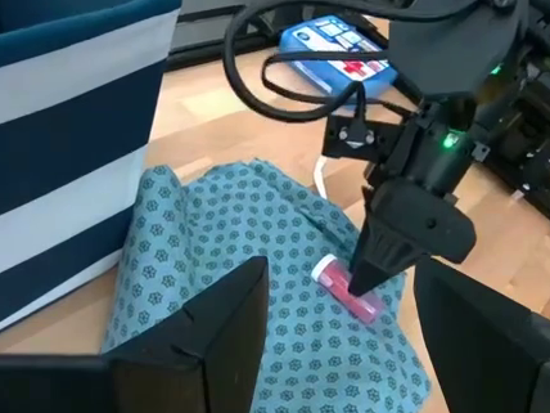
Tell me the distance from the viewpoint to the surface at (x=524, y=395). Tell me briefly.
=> 0.060 meters.
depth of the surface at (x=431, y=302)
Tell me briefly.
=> 0.093 meters, roughly.
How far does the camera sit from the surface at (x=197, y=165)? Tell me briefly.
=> About 0.473 meters from the camera.
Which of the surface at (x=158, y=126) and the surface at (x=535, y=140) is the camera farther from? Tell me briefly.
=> The surface at (x=535, y=140), I'd say.
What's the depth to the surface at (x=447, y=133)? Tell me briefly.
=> 0.287 meters from the camera.
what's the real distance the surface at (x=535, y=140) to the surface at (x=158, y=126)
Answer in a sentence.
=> They're about 0.523 meters apart.
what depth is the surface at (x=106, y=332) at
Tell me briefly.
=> 0.348 meters, roughly.
